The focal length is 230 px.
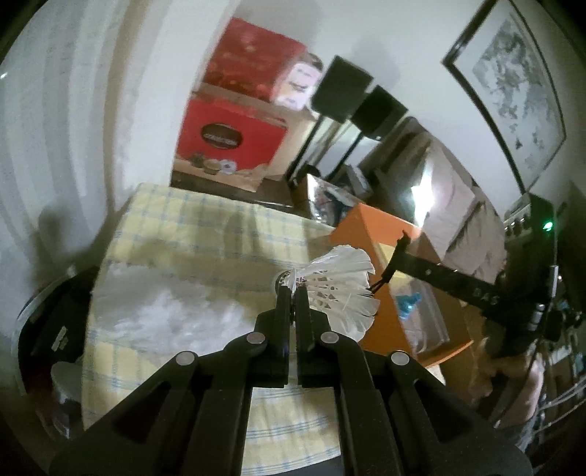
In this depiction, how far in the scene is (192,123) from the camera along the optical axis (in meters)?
0.50

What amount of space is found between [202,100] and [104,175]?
0.34 m

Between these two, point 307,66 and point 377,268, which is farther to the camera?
point 307,66

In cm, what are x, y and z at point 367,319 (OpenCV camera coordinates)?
(5.0, 5.4, 13.5)

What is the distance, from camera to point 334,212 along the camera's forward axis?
77.9 cm

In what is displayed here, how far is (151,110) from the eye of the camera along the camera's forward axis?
0.853 ft

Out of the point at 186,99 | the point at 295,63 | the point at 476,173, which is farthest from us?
the point at 476,173

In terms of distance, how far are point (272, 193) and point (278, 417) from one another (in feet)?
2.18

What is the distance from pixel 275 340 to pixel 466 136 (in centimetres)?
157.7

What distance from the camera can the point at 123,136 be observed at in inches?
8.64

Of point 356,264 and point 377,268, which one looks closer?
point 356,264

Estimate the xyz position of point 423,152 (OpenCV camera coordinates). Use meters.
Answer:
(0.646, -0.411, 0.914)

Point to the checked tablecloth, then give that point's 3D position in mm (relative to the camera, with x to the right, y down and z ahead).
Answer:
(205, 234), at (-125, -4, 310)

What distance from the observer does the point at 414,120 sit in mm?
962

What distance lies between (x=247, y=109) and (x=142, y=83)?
15.54 inches

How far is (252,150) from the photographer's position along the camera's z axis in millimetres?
594

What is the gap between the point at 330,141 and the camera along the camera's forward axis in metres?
1.09

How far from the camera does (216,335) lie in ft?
0.57
